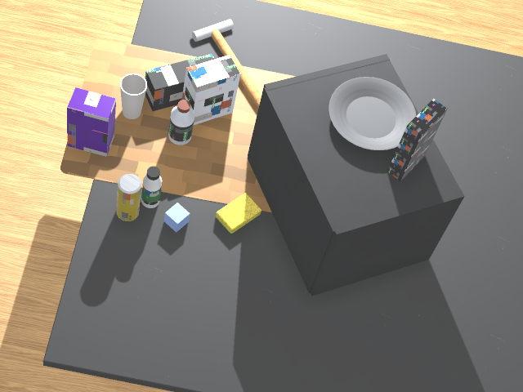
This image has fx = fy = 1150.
1. How far is the bottle at 181,123 from where the picture was taken? No need to be exact.
2.7 m
2. Quick one: is the bottle at 181,123 under 0.1 m wide?
yes
3. Tell me if the box at 212,88 is wider than 0.3 m.
no
4. how far away is the box at 212,88 from the camera in this shot
No need to be exact.
2.8 m
5. distance from camera to the plate at 371,113? No need to be exact.
2.6 m
